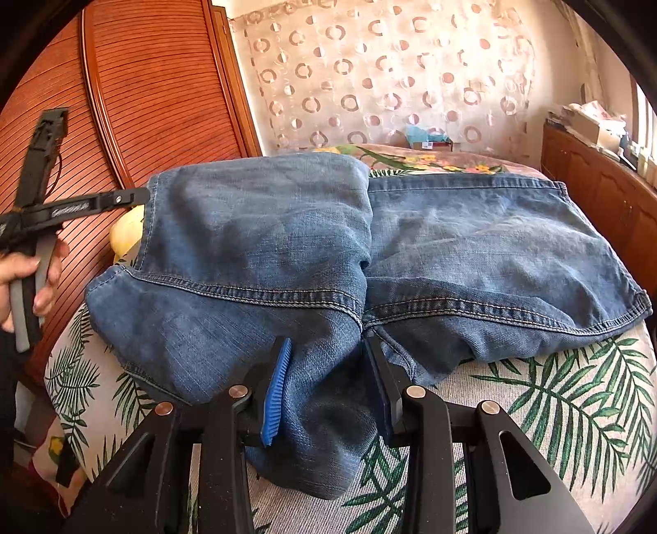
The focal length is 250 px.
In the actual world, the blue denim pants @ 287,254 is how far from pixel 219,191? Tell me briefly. Pixel 219,191 lies at a distance from the blue denim pants @ 287,254 of about 13.0 cm.
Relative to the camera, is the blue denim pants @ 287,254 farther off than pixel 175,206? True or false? False
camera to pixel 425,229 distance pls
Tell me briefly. In this image, the depth of pixel 425,229 is roughly 21.9 cm.
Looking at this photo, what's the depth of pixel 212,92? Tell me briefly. The distance between the lens and pixel 212,92 is 86.9 cm.
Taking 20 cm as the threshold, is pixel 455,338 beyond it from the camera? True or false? False
